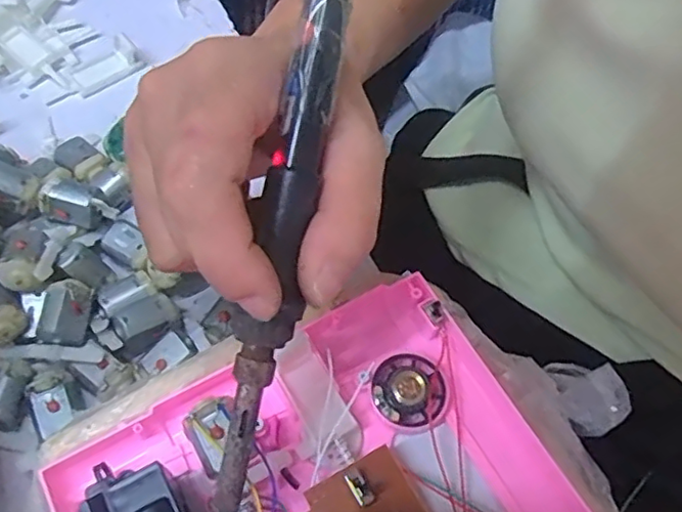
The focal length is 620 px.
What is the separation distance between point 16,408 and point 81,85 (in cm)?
18.9

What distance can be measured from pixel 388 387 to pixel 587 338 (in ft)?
0.461

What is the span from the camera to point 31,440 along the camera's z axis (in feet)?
0.823

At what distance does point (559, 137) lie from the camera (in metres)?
0.242

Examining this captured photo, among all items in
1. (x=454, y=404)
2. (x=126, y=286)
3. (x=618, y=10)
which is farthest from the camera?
(x=126, y=286)

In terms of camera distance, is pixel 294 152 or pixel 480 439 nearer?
pixel 294 152

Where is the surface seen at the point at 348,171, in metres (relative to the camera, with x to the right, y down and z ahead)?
(0.002, -0.026, 0.192)

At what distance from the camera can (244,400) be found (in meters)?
0.190

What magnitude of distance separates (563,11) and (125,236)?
206mm

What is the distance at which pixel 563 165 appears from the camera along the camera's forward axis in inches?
9.75

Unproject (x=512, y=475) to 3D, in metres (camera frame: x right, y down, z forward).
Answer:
(0.064, 0.082, 0.237)

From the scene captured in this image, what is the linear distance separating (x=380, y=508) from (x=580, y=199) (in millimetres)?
141

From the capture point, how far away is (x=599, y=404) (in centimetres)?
27.0

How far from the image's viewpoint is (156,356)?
0.262 meters

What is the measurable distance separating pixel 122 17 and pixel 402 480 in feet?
1.053

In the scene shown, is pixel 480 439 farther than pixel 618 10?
Yes

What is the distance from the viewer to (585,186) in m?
0.245

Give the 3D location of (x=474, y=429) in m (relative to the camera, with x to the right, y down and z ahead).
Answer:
(0.052, 0.067, 0.245)

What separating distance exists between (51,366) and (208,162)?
149 mm

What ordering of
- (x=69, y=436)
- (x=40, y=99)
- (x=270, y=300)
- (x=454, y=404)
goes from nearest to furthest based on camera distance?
(x=270, y=300) → (x=69, y=436) → (x=454, y=404) → (x=40, y=99)

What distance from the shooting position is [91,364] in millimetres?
258

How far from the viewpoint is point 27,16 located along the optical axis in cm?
35.8

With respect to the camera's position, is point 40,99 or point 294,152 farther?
point 40,99
